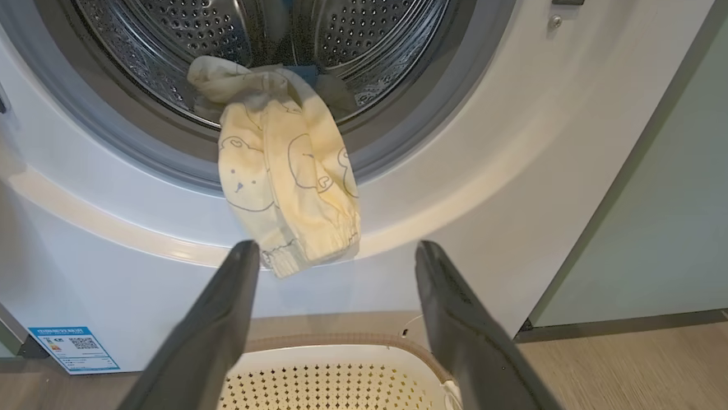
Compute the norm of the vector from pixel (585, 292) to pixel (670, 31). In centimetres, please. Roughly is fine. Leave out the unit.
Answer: 32
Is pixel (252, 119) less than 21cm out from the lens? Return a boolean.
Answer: false
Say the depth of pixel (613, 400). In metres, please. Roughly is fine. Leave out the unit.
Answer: 0.56
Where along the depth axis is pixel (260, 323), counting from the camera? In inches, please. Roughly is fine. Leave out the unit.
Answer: 18
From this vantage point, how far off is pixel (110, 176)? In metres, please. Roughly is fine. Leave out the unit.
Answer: 0.32
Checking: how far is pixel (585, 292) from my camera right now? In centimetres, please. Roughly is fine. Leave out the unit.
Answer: 50
